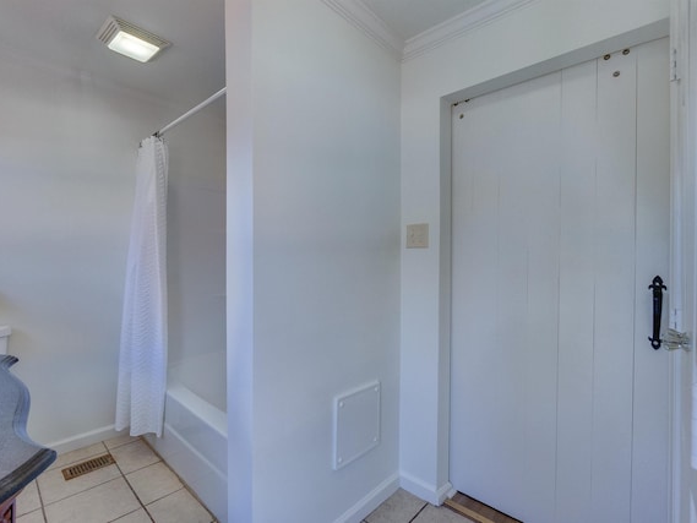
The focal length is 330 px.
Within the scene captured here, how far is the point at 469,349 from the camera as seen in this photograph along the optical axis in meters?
1.64

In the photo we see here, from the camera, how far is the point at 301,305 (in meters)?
1.28

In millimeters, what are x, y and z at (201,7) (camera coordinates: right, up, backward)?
(-664, 1146, -1475)

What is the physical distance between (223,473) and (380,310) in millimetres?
992

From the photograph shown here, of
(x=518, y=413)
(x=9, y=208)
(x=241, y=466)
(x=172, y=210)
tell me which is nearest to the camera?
(x=241, y=466)

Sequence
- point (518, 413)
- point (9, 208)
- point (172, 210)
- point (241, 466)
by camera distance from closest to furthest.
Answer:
1. point (241, 466)
2. point (518, 413)
3. point (9, 208)
4. point (172, 210)

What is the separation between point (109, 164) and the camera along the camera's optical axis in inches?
83.9

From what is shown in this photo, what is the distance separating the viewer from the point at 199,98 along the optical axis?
7.75ft

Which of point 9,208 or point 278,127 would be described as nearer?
point 278,127

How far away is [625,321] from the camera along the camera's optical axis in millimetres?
1264

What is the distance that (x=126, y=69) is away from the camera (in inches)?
78.5

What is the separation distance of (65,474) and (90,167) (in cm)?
178

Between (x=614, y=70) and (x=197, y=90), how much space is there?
231cm

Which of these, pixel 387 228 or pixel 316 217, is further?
pixel 387 228

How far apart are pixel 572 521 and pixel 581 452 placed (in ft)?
0.97

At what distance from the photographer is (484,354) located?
5.25 ft

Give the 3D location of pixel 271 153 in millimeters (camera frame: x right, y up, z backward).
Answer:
(-278, 388, -1180)

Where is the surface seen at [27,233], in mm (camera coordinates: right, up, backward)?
(-1841, 160, -1863)

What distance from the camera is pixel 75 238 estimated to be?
2013 millimetres

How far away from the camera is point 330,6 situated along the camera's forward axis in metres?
1.37

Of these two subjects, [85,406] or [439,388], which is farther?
[85,406]

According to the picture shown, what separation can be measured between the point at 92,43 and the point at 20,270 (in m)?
1.32

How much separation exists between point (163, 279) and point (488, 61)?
2.04 meters
